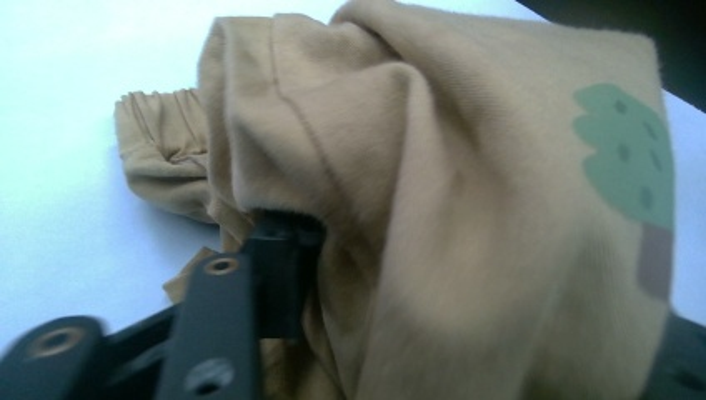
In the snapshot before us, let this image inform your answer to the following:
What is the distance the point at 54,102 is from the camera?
16.0 centimetres

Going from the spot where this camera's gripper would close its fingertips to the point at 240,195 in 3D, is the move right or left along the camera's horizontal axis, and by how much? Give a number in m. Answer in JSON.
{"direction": "left", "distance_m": 0.036}

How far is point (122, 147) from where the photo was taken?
4.76 inches

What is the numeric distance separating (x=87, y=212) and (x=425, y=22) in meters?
0.138

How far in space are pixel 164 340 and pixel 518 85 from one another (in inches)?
3.17

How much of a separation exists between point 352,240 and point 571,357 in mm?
41

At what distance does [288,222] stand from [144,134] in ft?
0.248

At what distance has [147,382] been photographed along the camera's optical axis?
0.206 feet

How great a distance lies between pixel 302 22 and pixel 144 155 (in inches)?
2.75

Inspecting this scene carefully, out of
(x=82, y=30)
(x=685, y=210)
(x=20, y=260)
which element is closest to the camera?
(x=20, y=260)

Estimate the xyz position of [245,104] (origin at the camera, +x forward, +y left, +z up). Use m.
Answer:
(0.074, 0.022, 0.020)

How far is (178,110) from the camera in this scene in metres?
0.144

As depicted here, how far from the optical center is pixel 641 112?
0.064 meters

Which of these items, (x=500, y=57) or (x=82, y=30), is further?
(x=82, y=30)

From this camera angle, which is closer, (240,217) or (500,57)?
(500,57)

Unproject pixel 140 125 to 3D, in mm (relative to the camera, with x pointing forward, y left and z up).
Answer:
(133, 79, 28)

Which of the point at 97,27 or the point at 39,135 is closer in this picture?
the point at 39,135

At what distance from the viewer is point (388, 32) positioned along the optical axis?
2.98 inches

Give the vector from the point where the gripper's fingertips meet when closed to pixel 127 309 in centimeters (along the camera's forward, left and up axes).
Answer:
(0.9, 8.6, -3.5)

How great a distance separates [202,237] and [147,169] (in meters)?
0.039

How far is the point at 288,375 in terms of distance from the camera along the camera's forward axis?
9.4 cm

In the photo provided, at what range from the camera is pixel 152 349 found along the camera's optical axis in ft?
0.220

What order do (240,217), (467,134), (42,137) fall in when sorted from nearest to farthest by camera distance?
(467,134) < (240,217) < (42,137)

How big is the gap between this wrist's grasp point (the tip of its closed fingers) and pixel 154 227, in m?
0.091

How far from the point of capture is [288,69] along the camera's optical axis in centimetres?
7.7

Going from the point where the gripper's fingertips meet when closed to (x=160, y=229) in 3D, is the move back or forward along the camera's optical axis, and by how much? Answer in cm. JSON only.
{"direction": "forward", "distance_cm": 2.8}

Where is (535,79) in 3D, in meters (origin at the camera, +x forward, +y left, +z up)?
(0.064, -0.033, 0.022)
